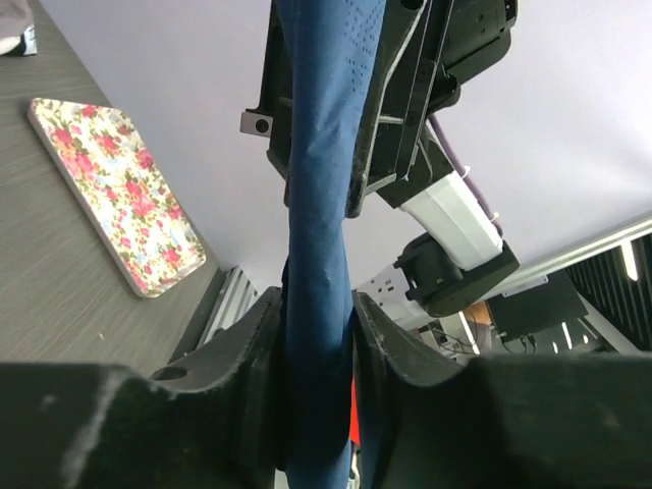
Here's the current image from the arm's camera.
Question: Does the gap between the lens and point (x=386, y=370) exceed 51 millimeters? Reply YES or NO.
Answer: YES

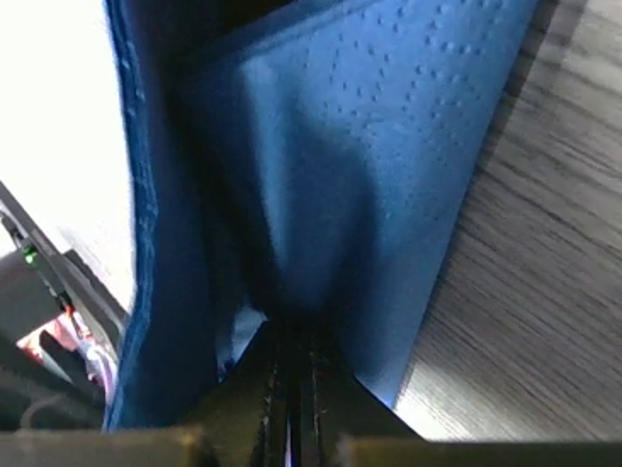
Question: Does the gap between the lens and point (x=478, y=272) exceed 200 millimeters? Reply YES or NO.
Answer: NO

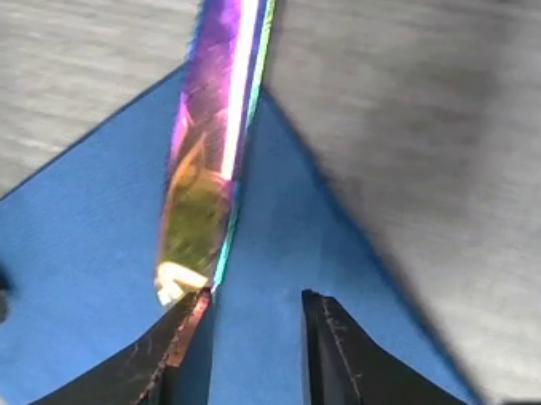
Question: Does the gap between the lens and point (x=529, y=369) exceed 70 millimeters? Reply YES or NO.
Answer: YES

